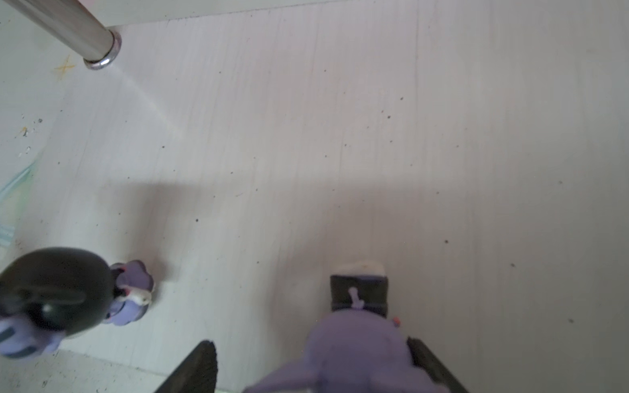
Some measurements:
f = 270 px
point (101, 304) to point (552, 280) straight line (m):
0.172
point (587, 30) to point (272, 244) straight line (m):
0.173
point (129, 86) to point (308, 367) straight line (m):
0.194
